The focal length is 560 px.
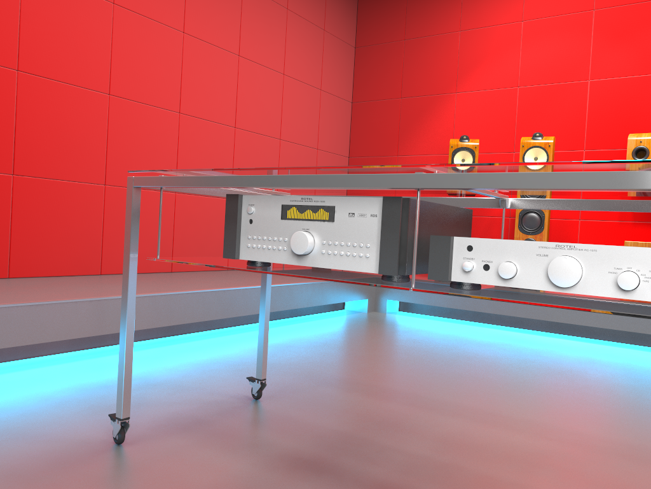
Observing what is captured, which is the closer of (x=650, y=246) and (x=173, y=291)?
(x=173, y=291)

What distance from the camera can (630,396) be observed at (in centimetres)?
217

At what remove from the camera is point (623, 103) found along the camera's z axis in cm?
391

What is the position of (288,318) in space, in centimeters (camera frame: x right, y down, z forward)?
(-23, 47, 357)

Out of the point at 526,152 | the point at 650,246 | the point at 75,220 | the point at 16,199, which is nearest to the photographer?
the point at 16,199

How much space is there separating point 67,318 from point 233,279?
4.12ft

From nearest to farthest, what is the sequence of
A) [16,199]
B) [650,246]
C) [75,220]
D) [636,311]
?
1. [636,311]
2. [16,199]
3. [75,220]
4. [650,246]

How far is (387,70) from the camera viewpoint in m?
4.96

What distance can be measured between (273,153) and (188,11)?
1.18 metres

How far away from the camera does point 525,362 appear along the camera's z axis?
105 inches

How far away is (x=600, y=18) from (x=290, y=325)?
121 inches

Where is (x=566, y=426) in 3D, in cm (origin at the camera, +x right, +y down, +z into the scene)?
(75, 57, 177)

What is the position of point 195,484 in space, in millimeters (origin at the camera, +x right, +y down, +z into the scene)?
(-285, 524, 1234)

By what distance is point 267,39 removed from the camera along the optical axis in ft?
13.7

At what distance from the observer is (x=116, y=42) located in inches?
123

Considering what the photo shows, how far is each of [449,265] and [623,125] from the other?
360cm

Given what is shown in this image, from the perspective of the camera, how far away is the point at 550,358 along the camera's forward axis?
2.81m

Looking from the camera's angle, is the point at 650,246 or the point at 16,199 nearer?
the point at 16,199

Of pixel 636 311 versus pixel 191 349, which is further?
pixel 191 349

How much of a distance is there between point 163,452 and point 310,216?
0.73 metres

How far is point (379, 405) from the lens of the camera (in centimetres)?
187

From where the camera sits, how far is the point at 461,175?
91 centimetres

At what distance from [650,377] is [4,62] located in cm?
330
